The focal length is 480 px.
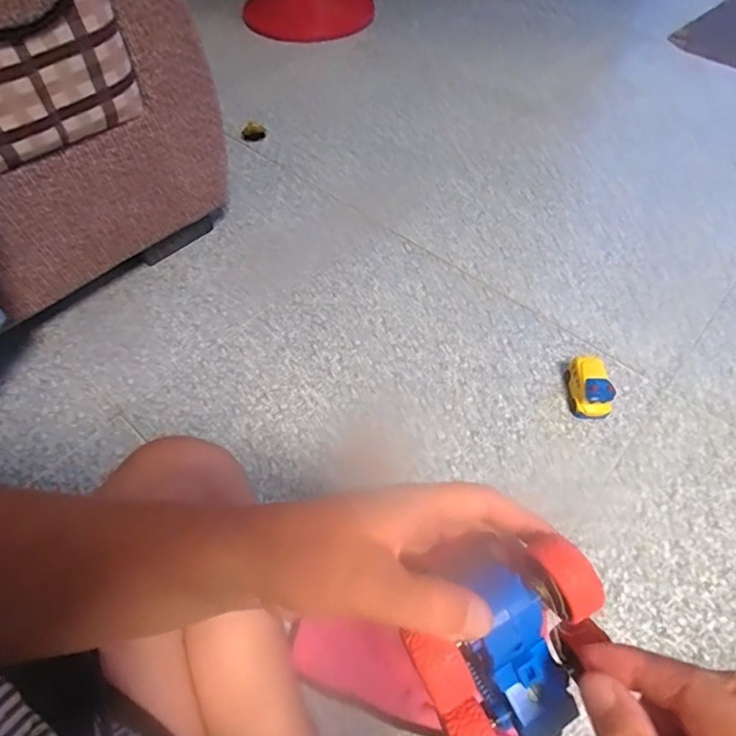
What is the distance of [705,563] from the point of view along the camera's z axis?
0.628 m

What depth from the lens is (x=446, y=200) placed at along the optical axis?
1.062m

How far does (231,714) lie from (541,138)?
1308mm

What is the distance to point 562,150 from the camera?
1.179 m

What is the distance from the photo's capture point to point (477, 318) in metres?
0.865

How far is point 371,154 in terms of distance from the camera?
1.186 m

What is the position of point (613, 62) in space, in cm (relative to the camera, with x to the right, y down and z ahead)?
(76.6, -95.1, 151.1)

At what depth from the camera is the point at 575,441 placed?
72.5cm

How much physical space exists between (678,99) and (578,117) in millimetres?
349

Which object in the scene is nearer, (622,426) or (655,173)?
(622,426)

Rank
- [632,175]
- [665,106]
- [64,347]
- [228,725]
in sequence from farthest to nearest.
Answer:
[665,106]
[632,175]
[64,347]
[228,725]

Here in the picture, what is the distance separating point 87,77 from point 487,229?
72.7 cm

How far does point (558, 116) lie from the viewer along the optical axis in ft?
4.246

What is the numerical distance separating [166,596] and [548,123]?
139.6 centimetres

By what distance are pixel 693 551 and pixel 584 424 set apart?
0.690 feet

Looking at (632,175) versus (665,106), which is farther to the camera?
(665,106)

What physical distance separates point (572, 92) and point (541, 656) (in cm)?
157.6

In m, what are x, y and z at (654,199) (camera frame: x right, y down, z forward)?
(0.638, -0.376, 1.080)

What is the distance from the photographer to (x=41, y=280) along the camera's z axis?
0.745 meters

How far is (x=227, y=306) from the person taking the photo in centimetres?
88.2

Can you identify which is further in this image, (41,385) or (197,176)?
(197,176)

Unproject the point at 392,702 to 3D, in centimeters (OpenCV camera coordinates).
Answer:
(2.8, 38.5, 55.8)

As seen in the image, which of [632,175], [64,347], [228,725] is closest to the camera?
[228,725]
